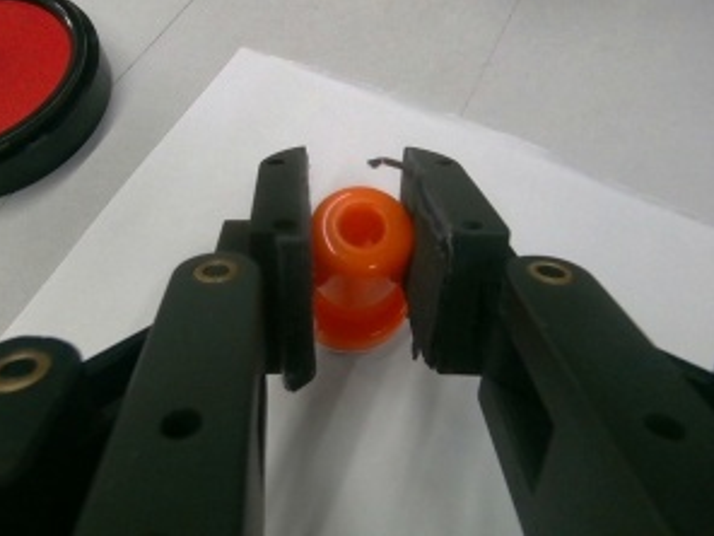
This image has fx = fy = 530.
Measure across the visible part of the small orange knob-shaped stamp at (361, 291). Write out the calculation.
Real size ≈ 3.3 cm
Edges: (361, 189), (361, 348)
Size in the image = 348 - 189 = 159 px
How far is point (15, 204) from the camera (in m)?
0.130
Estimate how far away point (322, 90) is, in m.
0.147
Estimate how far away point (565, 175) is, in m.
0.133
